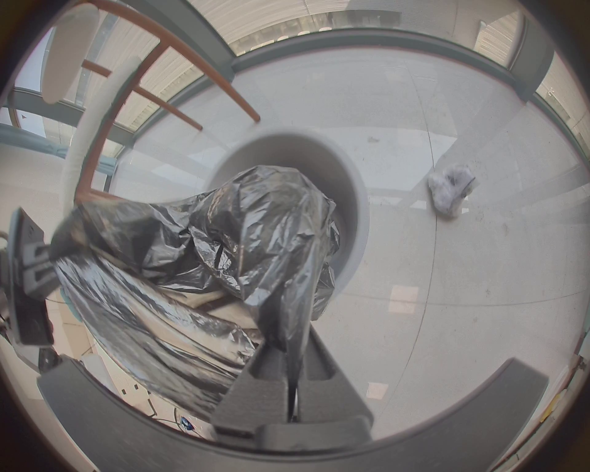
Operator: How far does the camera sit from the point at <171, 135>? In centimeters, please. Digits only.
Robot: 69
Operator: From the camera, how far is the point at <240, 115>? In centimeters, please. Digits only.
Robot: 51
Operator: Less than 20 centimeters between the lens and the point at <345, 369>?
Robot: no
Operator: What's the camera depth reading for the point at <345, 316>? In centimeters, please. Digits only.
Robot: 34
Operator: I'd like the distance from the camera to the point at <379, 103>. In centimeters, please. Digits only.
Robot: 33
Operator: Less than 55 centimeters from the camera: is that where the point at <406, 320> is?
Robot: yes
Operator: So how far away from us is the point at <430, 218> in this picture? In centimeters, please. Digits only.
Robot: 29
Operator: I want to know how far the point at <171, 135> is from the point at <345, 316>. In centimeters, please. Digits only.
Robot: 119
